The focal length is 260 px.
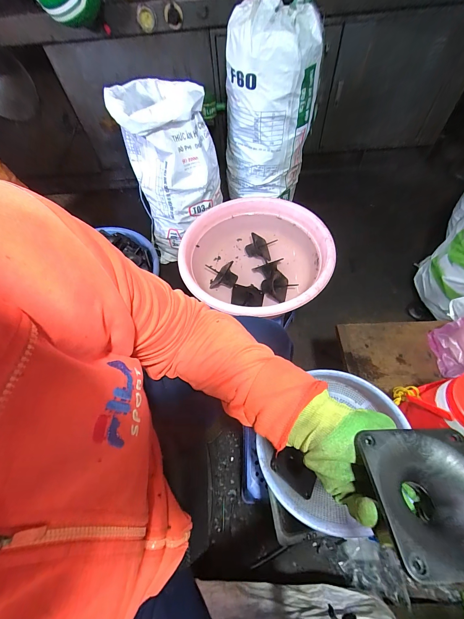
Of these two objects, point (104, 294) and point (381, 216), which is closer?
point (104, 294)

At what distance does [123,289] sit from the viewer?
0.223 metres

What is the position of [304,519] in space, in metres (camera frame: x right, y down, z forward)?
(0.130, 0.374, 0.469)

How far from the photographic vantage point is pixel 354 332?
735 millimetres

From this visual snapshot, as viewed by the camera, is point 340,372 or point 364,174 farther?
point 364,174

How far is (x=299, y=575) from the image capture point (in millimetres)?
809

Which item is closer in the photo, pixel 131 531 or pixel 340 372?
pixel 131 531

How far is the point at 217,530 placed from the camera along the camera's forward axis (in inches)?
35.08

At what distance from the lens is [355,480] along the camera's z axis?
237 millimetres

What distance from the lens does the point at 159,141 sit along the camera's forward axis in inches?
43.26

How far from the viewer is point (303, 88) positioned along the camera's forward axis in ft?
3.553

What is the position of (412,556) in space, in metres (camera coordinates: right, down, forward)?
(0.119, 0.163, 0.174)

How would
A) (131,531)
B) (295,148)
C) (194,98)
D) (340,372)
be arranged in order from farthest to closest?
(295,148)
(194,98)
(340,372)
(131,531)

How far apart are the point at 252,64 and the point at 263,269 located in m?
0.859

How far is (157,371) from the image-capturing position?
350 millimetres

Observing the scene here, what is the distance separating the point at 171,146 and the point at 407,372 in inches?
47.44

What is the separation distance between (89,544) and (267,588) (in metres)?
0.760

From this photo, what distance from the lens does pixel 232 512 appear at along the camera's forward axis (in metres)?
0.912

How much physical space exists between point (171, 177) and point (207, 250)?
1.804 feet

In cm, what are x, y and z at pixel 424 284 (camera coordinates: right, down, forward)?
(85.8, -10.9, 117.0)

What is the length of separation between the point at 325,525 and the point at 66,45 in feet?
6.766

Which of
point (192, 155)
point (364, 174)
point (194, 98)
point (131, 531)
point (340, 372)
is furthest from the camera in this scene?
point (364, 174)

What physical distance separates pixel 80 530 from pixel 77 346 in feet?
0.393
